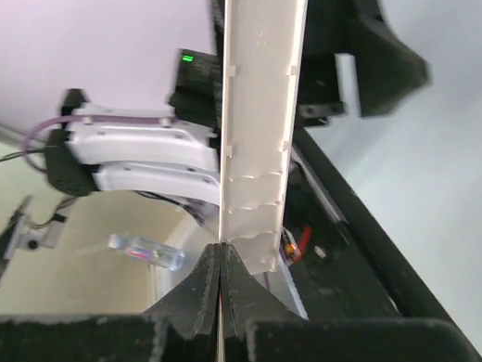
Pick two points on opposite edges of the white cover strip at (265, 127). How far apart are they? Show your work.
Actual size ≈ 2.8 cm
Endpoints: (223, 124), (292, 129)
Apparent size = √((292 − 223)² + (129 − 124)²) = 69 px
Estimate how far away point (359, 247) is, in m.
0.490
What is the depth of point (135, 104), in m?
0.762
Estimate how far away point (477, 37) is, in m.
0.446
